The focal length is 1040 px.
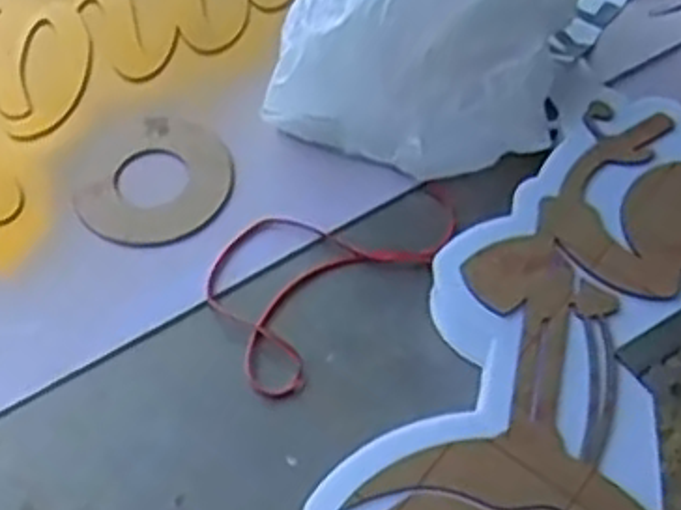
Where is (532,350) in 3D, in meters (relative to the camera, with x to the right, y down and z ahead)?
(0.159, 0.080, 0.869)

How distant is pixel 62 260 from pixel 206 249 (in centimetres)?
13.7

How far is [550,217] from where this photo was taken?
95.5cm

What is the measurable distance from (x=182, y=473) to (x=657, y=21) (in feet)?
2.28

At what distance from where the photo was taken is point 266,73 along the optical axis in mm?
1088

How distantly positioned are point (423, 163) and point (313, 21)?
0.18 meters

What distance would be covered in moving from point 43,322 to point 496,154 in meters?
0.46

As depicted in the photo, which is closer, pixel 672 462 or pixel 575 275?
pixel 672 462

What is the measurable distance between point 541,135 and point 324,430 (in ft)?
1.20

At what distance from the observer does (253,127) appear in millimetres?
1067

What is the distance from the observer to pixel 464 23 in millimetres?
1010

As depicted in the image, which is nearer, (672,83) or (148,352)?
(148,352)

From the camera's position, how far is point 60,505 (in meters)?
0.86

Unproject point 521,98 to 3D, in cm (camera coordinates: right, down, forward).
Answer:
(17.3, -15.0, 101.0)

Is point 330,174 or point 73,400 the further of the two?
point 330,174

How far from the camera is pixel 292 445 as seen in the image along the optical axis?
894mm

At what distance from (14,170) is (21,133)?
51mm

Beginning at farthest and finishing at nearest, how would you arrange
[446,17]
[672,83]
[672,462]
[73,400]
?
[672,83], [446,17], [73,400], [672,462]

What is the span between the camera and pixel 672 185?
97.3 cm

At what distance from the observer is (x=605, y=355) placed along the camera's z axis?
869mm

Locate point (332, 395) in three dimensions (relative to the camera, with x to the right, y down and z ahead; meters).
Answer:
(-0.008, 0.125, 0.925)

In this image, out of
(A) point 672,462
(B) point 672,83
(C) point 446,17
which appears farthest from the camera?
(B) point 672,83

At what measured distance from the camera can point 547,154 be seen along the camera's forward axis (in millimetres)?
1038
